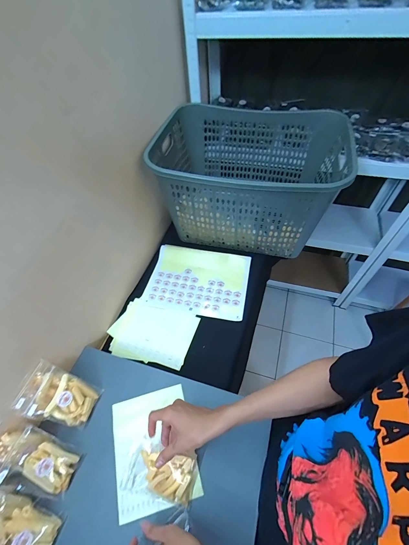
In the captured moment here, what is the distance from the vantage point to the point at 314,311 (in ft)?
5.439

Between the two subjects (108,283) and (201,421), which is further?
(108,283)

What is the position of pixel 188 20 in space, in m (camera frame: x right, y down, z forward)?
(-0.048, -0.735, 0.737)

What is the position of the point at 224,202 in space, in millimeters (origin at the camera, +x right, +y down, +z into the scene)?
(57, -200, 720)

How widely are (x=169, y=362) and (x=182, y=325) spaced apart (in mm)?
115

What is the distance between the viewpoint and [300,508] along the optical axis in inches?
11.51

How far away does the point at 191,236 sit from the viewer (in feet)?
3.016

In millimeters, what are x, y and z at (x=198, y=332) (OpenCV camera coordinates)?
(-17, 179, 753)

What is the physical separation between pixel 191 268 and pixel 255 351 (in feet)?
2.839

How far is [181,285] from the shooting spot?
85.0 centimetres

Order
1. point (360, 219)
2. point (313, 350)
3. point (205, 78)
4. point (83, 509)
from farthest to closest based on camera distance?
point (313, 350)
point (360, 219)
point (205, 78)
point (83, 509)

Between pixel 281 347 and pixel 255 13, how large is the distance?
1488 millimetres

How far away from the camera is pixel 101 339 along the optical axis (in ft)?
2.473

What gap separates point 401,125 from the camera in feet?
3.148

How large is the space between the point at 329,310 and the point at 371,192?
75.8 centimetres

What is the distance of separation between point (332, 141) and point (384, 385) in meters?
0.892

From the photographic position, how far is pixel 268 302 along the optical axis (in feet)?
5.497

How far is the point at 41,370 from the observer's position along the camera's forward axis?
526mm

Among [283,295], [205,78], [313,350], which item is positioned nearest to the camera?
[205,78]

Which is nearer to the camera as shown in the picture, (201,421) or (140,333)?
(201,421)

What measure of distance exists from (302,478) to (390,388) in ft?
0.540

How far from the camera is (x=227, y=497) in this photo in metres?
0.488

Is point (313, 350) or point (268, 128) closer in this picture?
point (268, 128)
